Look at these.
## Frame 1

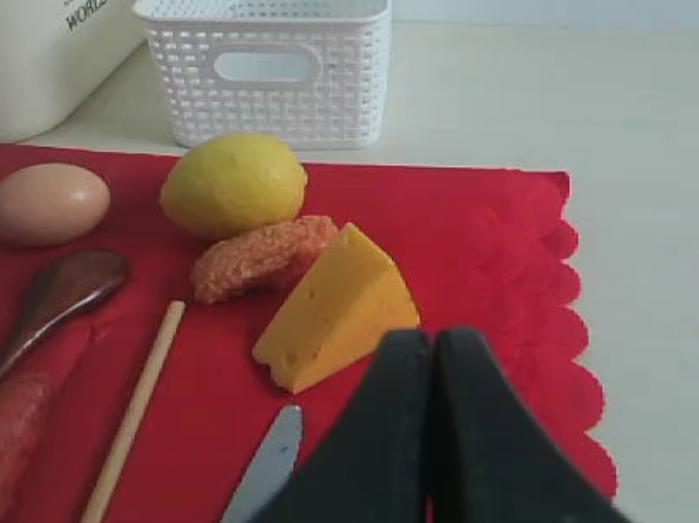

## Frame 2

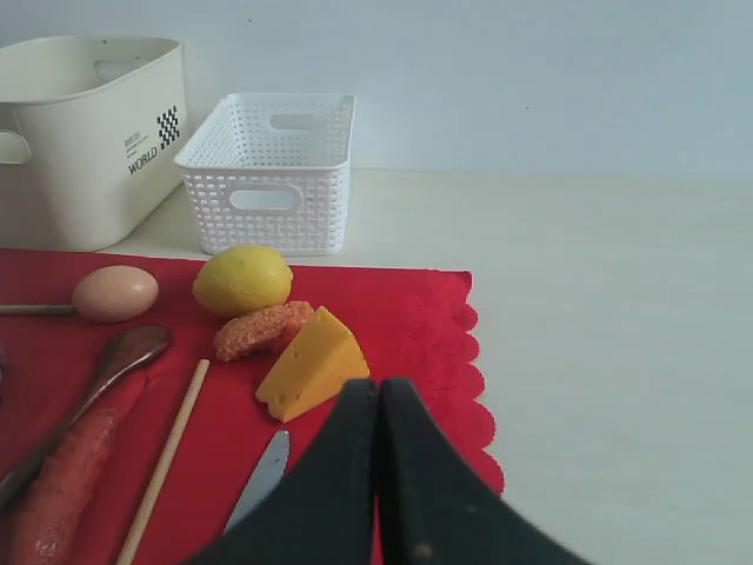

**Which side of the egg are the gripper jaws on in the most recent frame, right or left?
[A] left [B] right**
B

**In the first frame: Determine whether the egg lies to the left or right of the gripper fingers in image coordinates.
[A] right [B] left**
B

